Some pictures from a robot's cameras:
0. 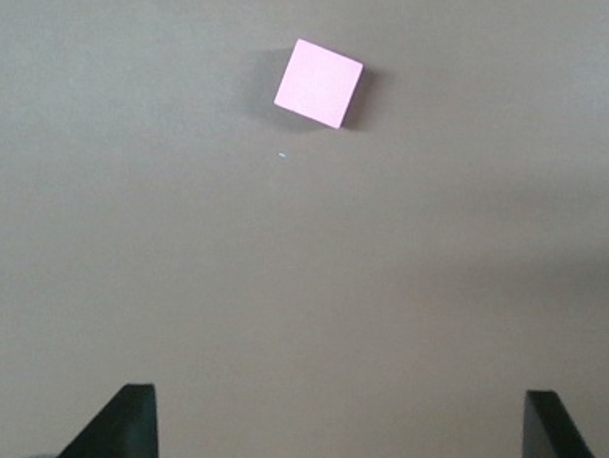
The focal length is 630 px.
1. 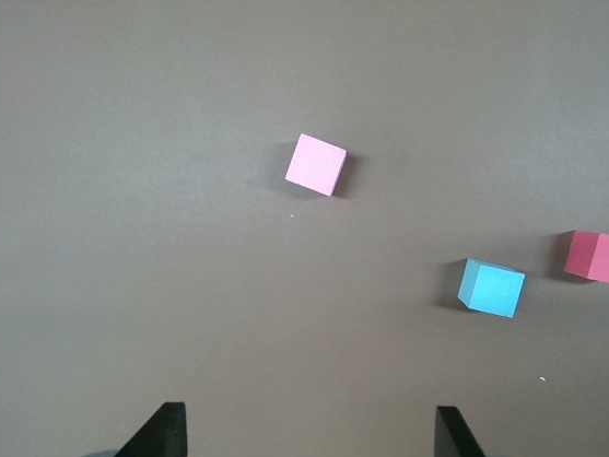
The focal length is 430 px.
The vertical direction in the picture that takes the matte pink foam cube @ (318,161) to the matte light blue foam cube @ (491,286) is down.
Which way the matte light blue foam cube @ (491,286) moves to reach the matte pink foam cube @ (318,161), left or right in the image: left.
